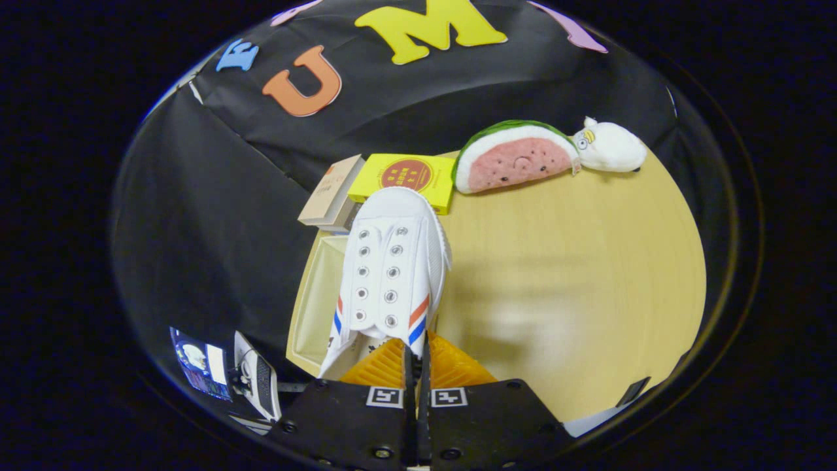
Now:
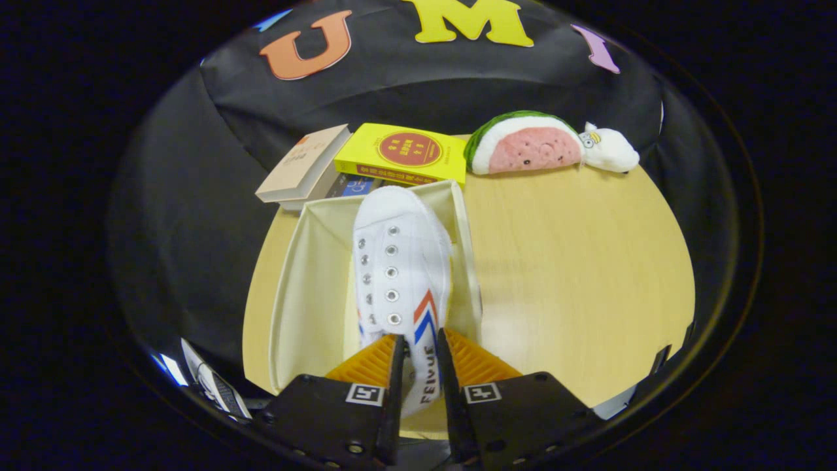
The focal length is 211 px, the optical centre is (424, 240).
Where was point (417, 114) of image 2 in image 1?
[422, 135]
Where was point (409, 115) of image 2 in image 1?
[415, 137]
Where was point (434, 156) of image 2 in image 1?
[424, 182]
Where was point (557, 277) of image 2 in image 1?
[514, 291]
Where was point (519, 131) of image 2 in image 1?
[490, 150]
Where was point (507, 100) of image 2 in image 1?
[505, 105]
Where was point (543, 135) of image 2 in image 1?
[517, 149]
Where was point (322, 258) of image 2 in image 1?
[337, 269]
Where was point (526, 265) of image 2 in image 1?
[487, 279]
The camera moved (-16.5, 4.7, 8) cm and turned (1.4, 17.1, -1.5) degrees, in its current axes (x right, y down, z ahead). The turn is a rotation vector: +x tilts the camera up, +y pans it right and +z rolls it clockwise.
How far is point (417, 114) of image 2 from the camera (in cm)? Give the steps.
Match in image 1: (422, 135)
Lens distortion: too large to triangulate
Depth ≈ 53.8 cm
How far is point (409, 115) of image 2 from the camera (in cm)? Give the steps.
Match in image 1: (415, 137)
Lens distortion: too large to triangulate
Depth ≈ 54.0 cm
